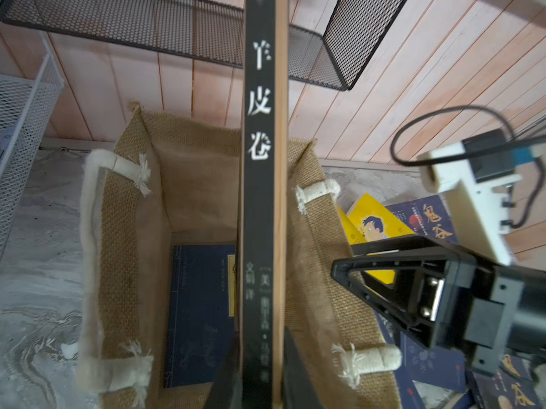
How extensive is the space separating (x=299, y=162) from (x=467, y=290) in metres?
0.154

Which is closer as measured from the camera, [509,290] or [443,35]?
[509,290]

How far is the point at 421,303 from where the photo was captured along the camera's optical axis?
161 mm

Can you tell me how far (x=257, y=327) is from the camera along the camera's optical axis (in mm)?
63

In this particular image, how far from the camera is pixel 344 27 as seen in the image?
0.291 metres

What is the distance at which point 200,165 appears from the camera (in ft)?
0.764

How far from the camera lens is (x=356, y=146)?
0.597m

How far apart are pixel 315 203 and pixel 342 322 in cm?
9.6

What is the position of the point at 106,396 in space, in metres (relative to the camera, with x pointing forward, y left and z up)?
(0.127, 0.098, -0.106)

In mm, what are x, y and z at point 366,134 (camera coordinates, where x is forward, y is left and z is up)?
(568, -223, 157)

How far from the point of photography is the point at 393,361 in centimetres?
17.0

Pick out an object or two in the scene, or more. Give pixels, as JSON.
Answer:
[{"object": "navy book", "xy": [201, 312]}]

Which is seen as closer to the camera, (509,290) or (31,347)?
(509,290)

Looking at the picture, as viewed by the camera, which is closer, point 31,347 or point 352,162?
point 31,347

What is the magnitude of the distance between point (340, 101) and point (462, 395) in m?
0.546

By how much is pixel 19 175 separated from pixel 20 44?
0.180 m

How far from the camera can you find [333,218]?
0.206 meters

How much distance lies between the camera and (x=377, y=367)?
168mm
